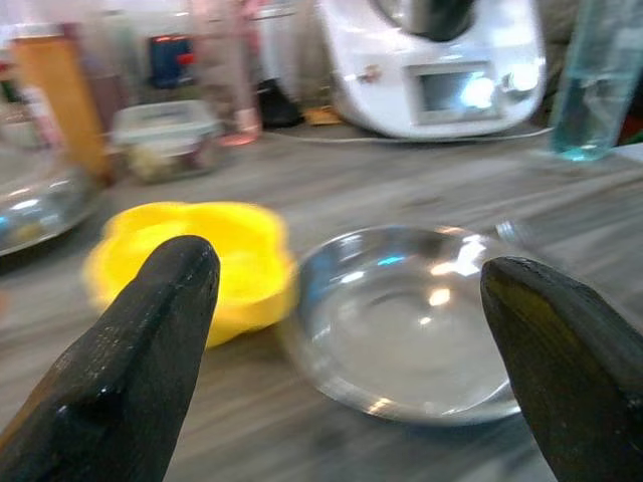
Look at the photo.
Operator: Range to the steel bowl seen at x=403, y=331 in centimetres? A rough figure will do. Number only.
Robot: 24
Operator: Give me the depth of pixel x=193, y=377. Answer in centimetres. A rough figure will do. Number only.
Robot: 8
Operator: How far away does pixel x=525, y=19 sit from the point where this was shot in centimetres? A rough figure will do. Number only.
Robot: 56
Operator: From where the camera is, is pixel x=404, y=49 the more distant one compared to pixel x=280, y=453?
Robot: Yes.
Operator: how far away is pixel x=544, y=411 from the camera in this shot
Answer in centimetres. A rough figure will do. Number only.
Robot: 8
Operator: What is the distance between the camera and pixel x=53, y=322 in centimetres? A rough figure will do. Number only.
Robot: 26
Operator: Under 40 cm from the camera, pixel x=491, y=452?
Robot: Yes.
